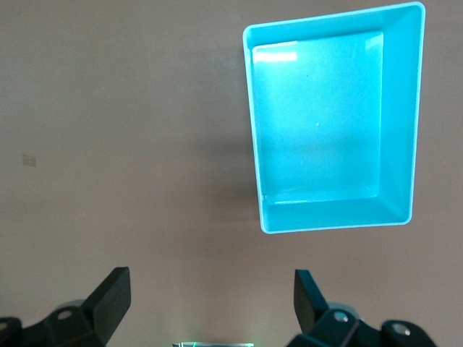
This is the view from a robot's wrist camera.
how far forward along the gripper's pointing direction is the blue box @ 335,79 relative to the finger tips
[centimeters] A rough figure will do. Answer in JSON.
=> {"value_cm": 34}
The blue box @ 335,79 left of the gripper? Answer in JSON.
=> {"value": false}
